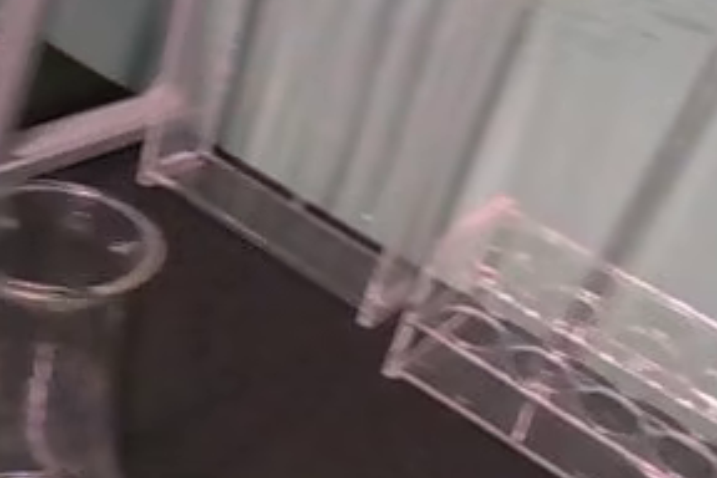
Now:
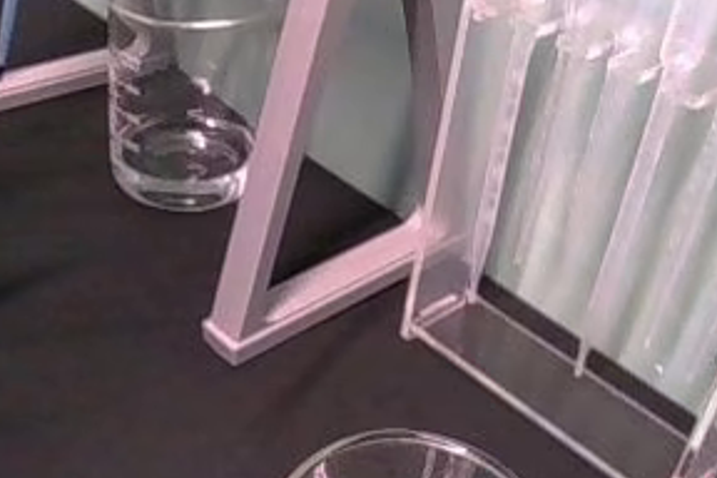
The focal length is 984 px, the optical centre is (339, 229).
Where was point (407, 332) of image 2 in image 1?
[146, 180]
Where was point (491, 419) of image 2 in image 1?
[227, 248]
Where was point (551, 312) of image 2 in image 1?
[277, 170]
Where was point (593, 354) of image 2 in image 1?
[310, 205]
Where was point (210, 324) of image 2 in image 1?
out of view
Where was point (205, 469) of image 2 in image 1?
out of view
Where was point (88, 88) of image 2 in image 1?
out of view
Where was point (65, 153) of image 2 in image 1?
out of view
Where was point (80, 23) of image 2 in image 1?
out of view
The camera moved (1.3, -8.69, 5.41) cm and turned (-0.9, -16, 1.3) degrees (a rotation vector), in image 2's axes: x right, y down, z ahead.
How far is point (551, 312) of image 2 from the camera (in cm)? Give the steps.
In image 1: (277, 170)
Lens distortion: small
Without the rotation = (277, 170) rotated by (0.9, 16, -1.3) degrees = (554, 151)
Shift in y = 151 - 312 = -161 px
Pixels from centre = 151 - 229 = -78 px
Depth = (focal length * move down - pixels from centre * move ahead) / shift = (984 * (-8.69) - (-78) * 5.41) / (-161) = (-8550.96 - (-421.98)) / (-161) = -8128.98 / (-161) = 50.5 cm
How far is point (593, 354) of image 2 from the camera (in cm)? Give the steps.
In image 1: (310, 205)
Lens distortion: small
Without the rotation = (310, 205) rotated by (0.9, 16, -1.3) degrees = (589, 186)
Shift in y = 186 - 354 = -168 px
Pixels from centre = 186 - 229 = -43 px
Depth = (focal length * move down - pixels from centre * move ahead) / shift = (984 * (-8.69) - (-43) * 5.41) / (-168) = (-8550.96 - (-232.63)) / (-168) = -8318.33 / (-168) = 49.5 cm
